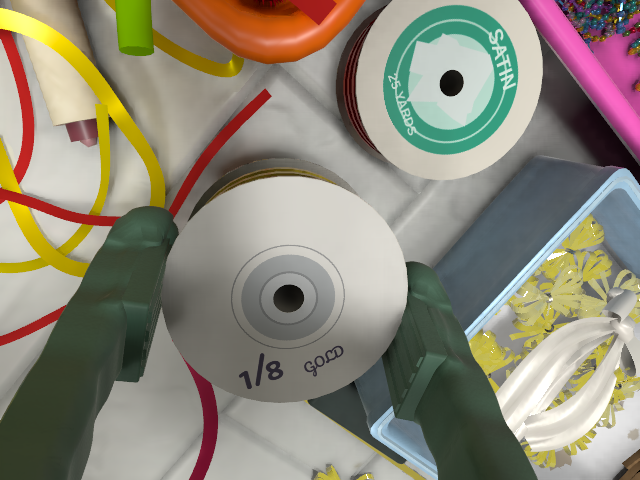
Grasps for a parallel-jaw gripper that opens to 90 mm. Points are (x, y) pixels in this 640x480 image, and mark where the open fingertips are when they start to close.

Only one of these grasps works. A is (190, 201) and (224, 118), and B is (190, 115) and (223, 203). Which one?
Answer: B

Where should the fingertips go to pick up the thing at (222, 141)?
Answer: [[179, 130], [239, 176]]

